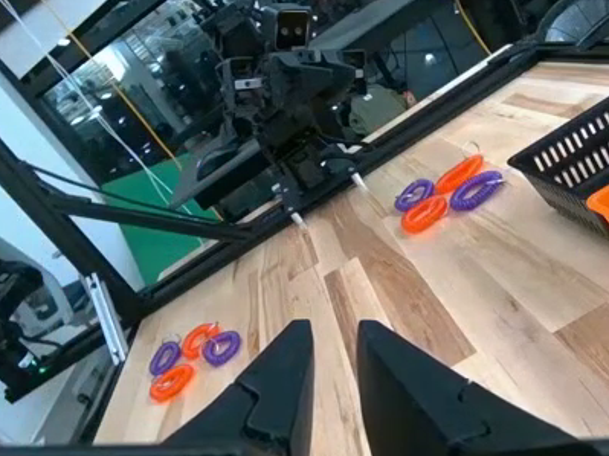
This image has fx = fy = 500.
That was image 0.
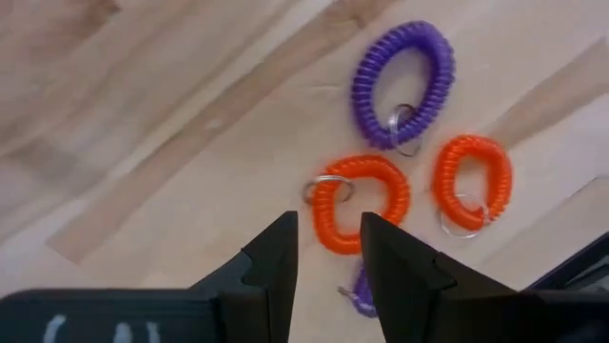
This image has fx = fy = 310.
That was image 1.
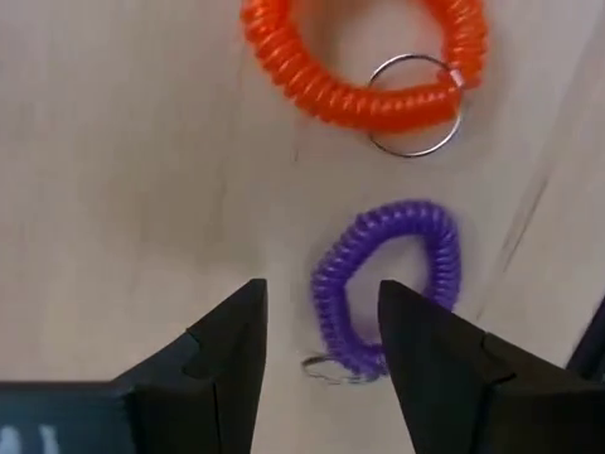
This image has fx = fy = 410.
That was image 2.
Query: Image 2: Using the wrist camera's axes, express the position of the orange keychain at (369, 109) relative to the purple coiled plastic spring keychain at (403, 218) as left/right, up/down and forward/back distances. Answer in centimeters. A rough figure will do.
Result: left 1, up 3, back 2
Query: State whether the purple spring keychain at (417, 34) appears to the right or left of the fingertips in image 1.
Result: right
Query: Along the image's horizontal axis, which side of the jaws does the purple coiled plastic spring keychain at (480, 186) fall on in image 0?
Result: right
